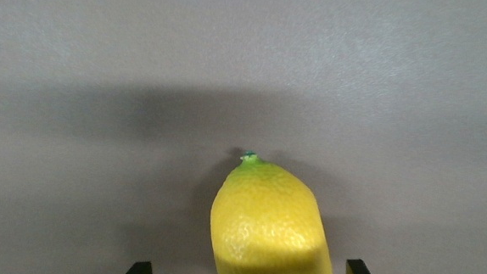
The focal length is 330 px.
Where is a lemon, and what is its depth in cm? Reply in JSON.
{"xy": [268, 241], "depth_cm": 14.0}
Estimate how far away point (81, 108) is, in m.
0.188
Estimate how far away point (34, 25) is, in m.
0.180
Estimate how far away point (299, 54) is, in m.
0.183
